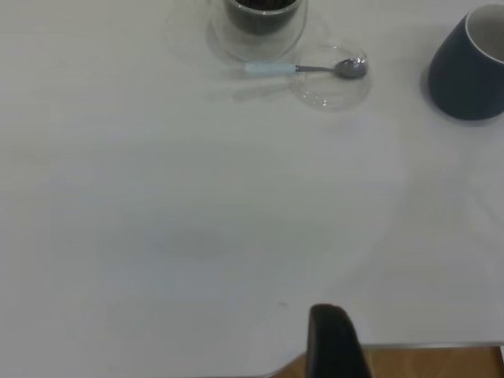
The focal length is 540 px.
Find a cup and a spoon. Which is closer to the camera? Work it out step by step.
Cup: at (465, 79), depth ≈ 52.4 cm
Spoon: at (349, 68), depth ≈ 58.4 cm
Comparison: 52.4 < 58.4
Answer: cup
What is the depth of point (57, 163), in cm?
52.0
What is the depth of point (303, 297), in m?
0.48
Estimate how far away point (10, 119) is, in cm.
53.6
